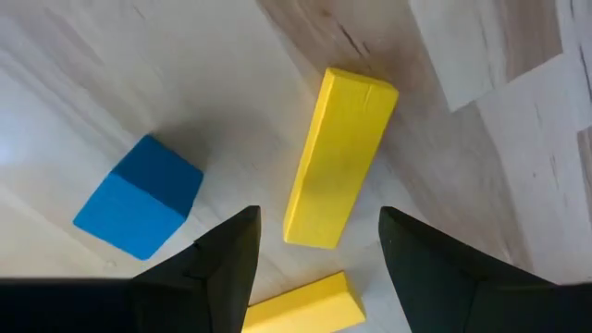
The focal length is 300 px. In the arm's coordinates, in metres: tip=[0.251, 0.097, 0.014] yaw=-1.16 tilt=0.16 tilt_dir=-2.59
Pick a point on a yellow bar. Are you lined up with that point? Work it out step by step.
Yellow bar: pixel (339, 154)
Spot straight below the gripper: (322, 204)
Offset right in the picture ≈ 0.005 m
Offset up in the picture ≈ 0.022 m
Picture right, in the arm's axes = (cos(yaw), sin(yaw)) = (cos(-1.16), sin(-1.16)) = (0.399, -0.917)
Picture up, in the arm's axes = (-sin(yaw), cos(yaw)) = (0.917, 0.399)
Move = offset right × picture right + offset up × picture up = 0.005 × (0.399, -0.917) + 0.022 × (0.917, 0.399) = (0.022, 0.004) m
Goal = tip + move = (0.251, 0.097) + (0.022, 0.004) = (0.273, 0.101) m
Distance to move = √(0.022² + 0.004²) = 0.022 m
Lined up (within 0.02 m)? 0.022 ≥ 0.02, so no
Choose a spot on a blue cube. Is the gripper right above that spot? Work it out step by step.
Blue cube: pixel (139, 208)
Spot straight below the gripper: (322, 204)
Offset right in the picture ≈ -0.065 m
Offset up in the picture ≈ 0.009 m
Picture right, in the arm's axes = (cos(yaw), sin(yaw)) = (cos(-1.16), sin(-1.16)) = (0.399, -0.917)
Picture up, in the arm's axes = (-sin(yaw), cos(yaw)) = (0.917, 0.399)
Move = offset right × picture right + offset up × picture up = -0.065 × (0.399, -0.917) + 0.009 × (0.917, 0.399) = (-0.018, 0.063) m
Goal = tip + move = (0.251, 0.097) + (-0.018, 0.063) = (0.233, 0.160) m
Distance to move = √((-0.018)² + 0.063²) = 0.066 m
Lined up (within 0.02 m)? 0.066 ≥ 0.02, so no
